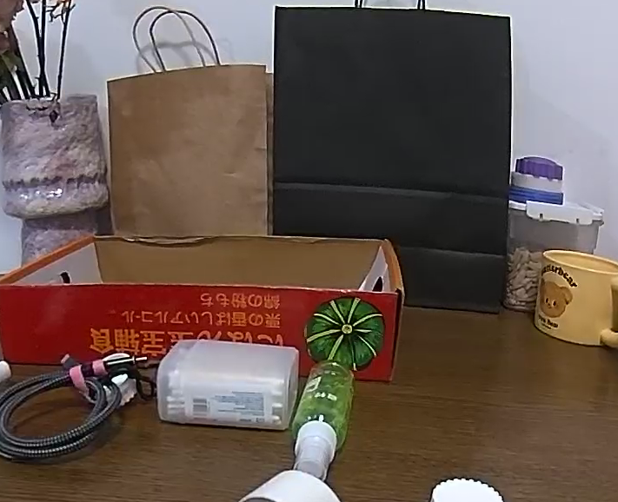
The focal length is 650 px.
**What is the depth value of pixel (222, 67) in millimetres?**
753

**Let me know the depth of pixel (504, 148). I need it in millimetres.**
669

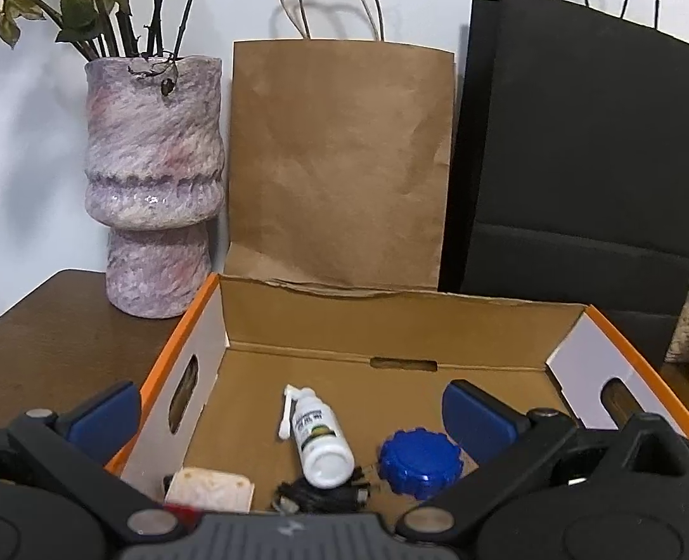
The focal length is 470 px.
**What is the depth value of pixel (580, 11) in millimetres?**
314

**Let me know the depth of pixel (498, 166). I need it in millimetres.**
363

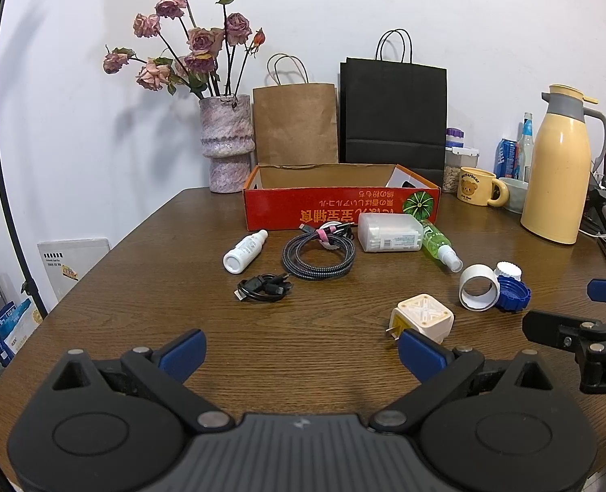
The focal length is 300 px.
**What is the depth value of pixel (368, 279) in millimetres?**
353

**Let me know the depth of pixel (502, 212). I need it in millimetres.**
597

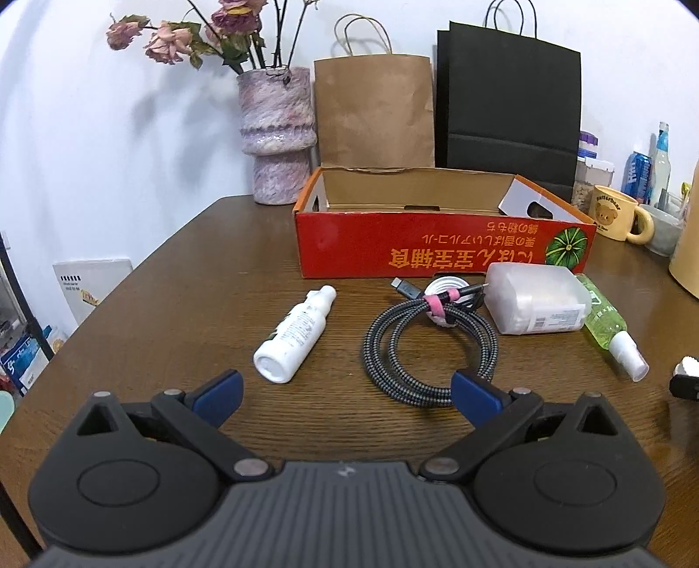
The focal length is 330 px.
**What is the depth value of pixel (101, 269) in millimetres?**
779

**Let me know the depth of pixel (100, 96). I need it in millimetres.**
518

